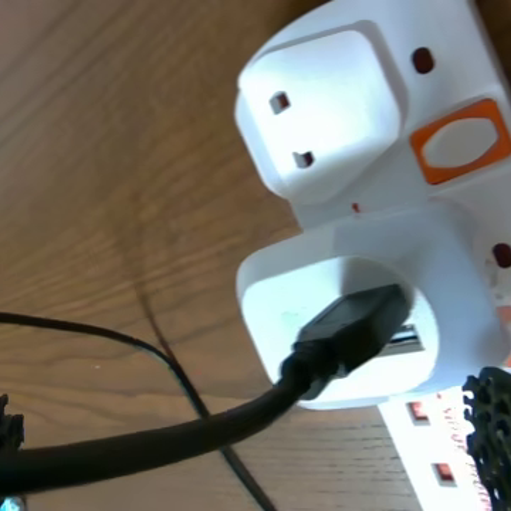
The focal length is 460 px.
Distance from the claw tips to the narrow white plastic power strip @ (462, 125) is estimated at 0.09 metres.
